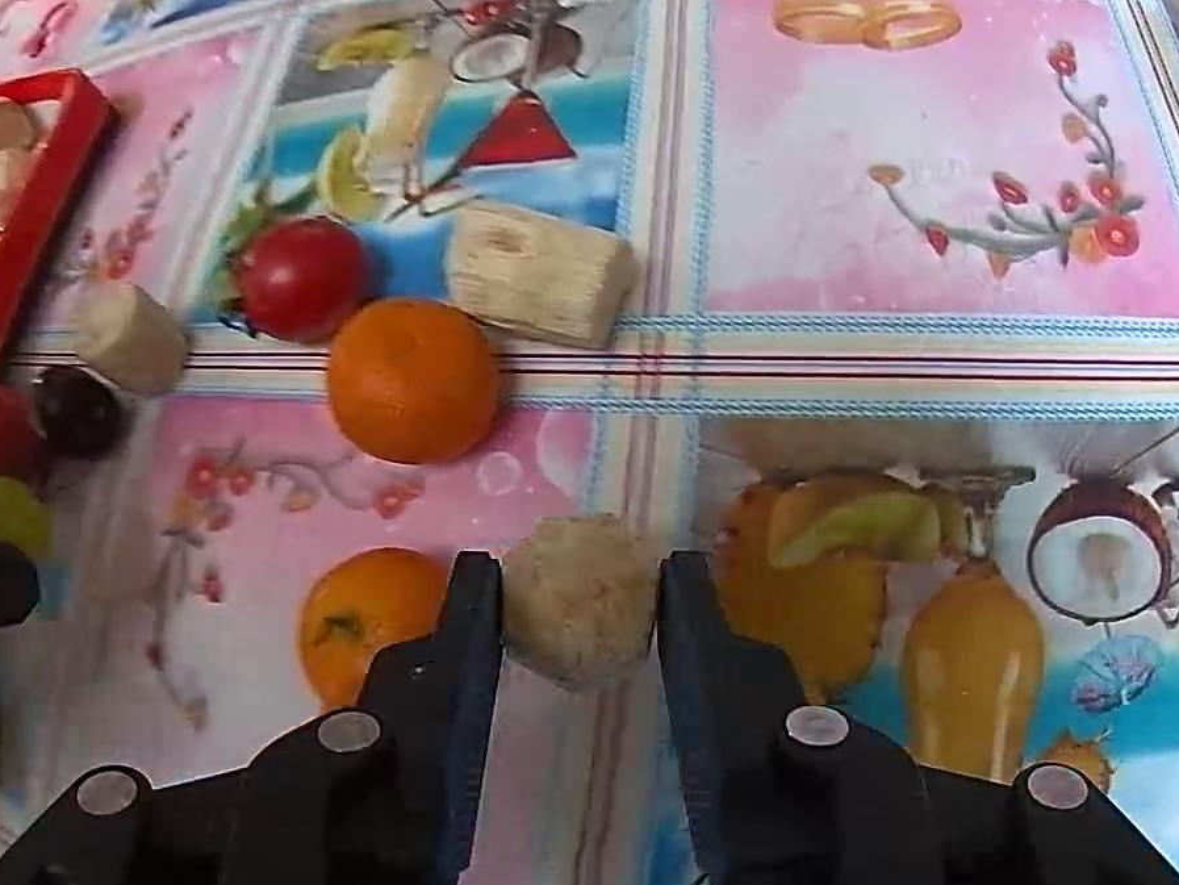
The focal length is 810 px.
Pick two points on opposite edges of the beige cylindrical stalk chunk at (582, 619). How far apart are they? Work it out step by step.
True size ≈ 2.7 cm
Edges: (576, 516), (587, 692)
Apparent size = √((587 − 576)² + (692 − 516)²) = 176 px
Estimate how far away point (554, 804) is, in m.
0.140
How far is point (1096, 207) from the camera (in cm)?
16.6
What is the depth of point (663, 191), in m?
0.196
